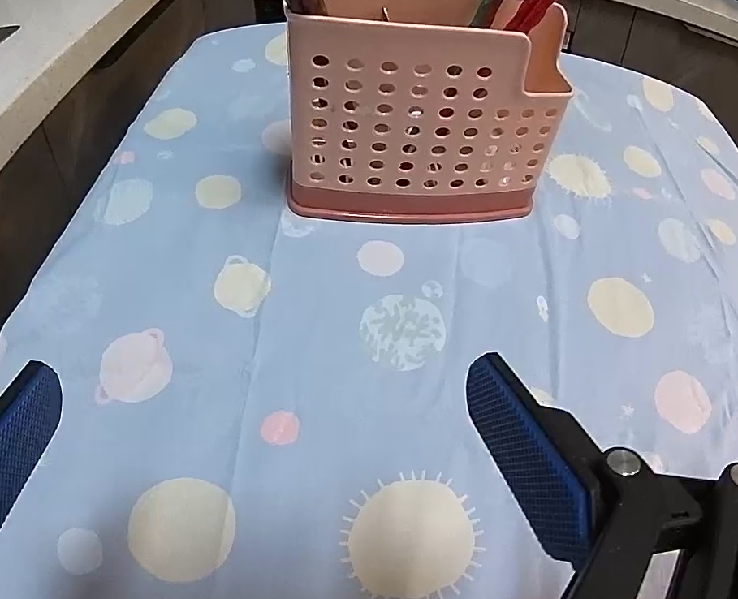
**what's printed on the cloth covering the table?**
planets and suns

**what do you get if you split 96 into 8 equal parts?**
12 in each part

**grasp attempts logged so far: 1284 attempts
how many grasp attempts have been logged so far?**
1284 attempts

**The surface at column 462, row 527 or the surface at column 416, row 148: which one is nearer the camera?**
the surface at column 462, row 527

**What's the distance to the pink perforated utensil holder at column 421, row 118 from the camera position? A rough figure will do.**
28cm

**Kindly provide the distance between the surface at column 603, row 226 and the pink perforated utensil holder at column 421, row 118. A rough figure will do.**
19cm

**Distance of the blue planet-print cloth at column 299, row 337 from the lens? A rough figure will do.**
28cm

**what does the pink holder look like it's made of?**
it looks like it's made of plastic.

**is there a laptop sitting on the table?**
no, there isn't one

